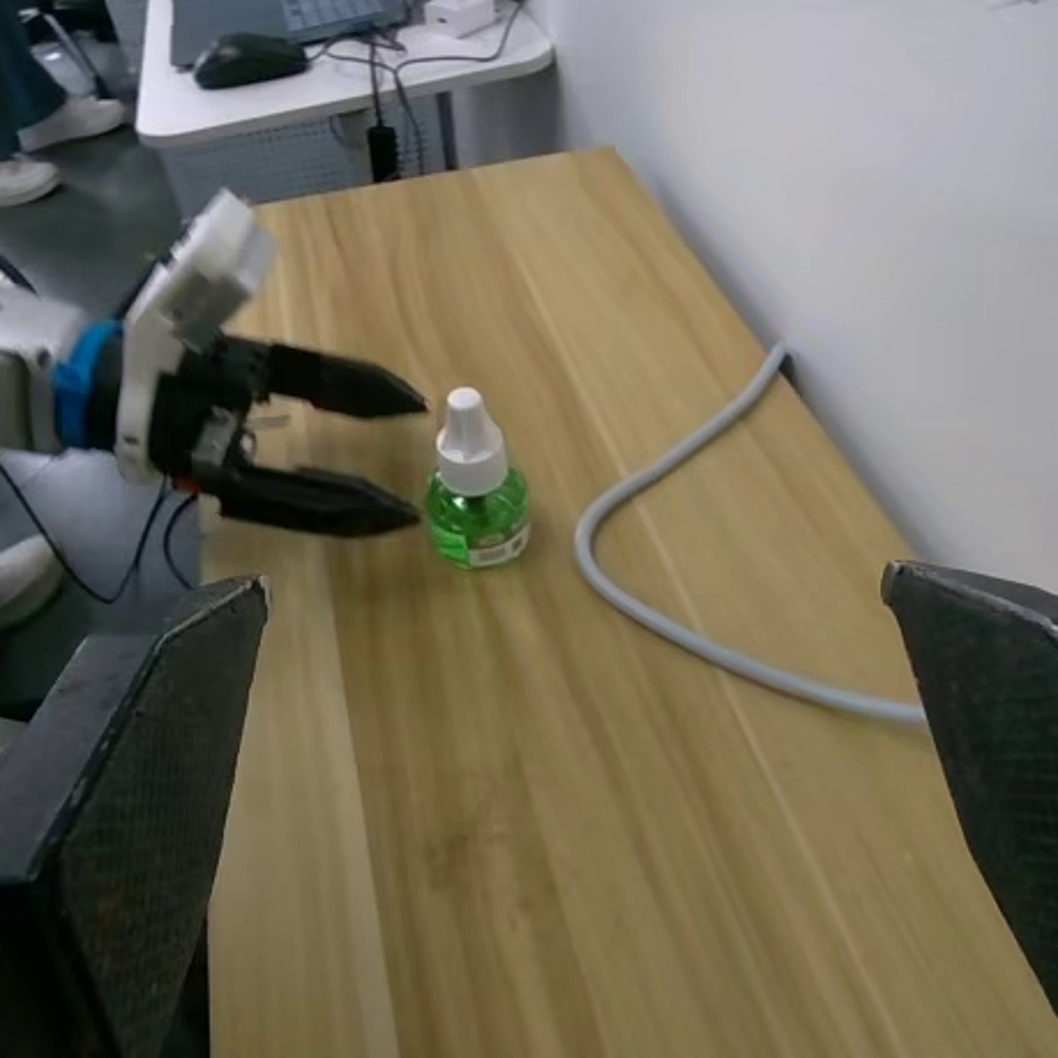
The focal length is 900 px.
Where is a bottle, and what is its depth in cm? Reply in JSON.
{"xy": [475, 492], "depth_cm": 36.5}
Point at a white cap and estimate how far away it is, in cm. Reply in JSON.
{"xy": [471, 441], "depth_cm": 35.3}
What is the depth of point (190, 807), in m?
0.08
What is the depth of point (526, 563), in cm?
38.6
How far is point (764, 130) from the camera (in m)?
0.49
